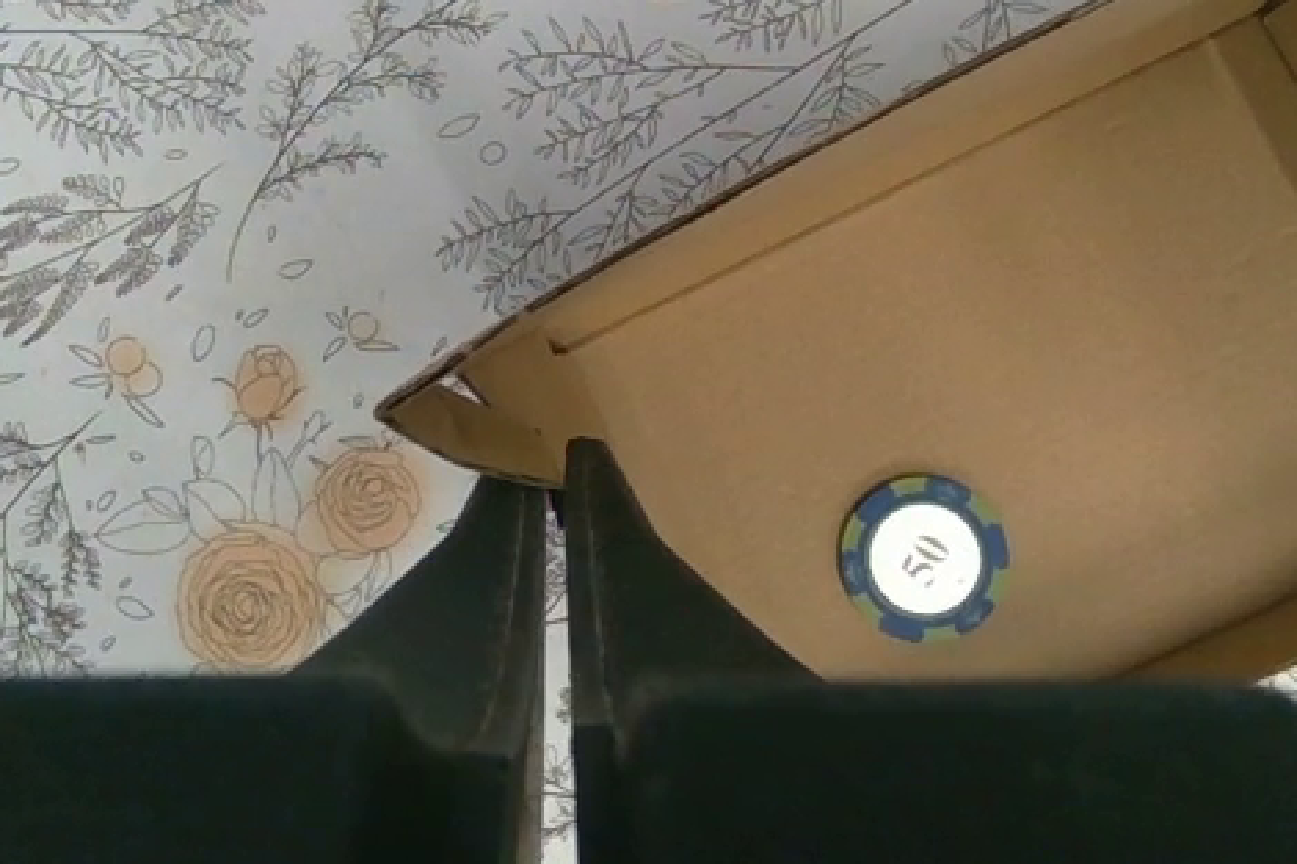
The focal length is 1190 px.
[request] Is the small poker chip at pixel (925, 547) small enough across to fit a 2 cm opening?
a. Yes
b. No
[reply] b
